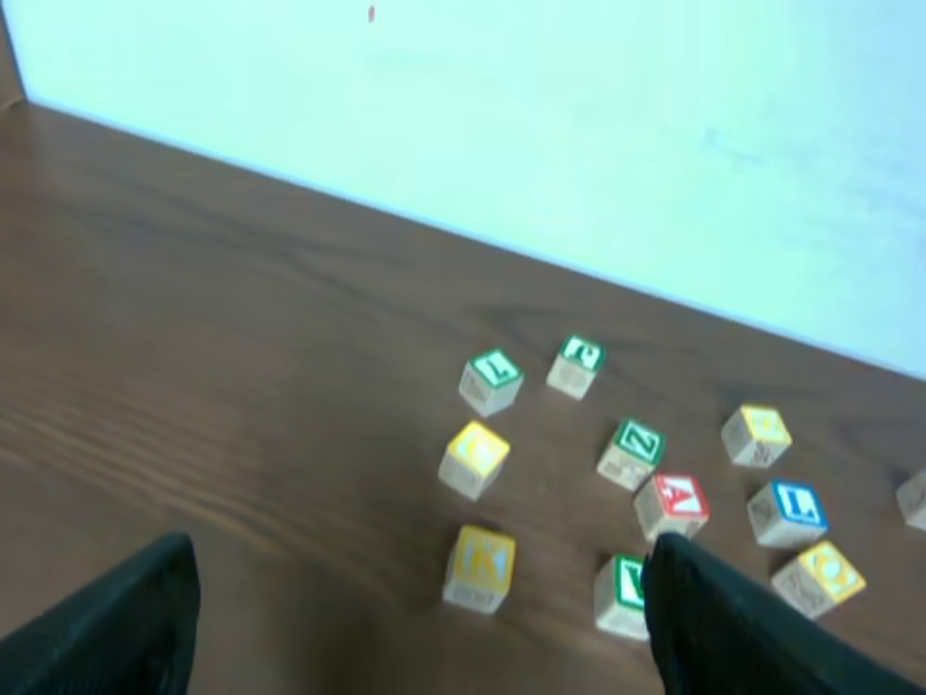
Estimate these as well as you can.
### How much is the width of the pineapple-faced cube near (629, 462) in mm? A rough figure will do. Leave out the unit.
32

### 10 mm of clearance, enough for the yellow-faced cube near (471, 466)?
no

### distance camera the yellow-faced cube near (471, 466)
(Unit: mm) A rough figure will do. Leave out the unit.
372

